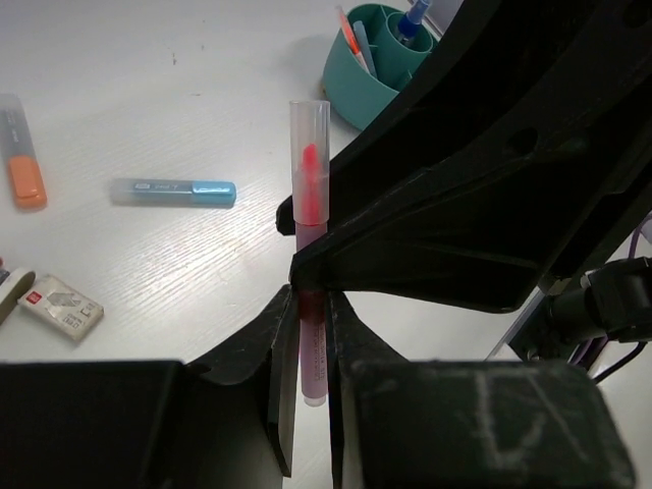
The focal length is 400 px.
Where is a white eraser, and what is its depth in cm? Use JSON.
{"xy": [66, 310], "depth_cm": 31.8}
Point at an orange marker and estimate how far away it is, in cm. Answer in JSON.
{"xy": [16, 147], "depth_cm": 35.7}
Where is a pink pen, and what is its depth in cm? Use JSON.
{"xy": [309, 116], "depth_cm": 11.7}
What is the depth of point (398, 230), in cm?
12.1
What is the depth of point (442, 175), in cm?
10.9
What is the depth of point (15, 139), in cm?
36.0
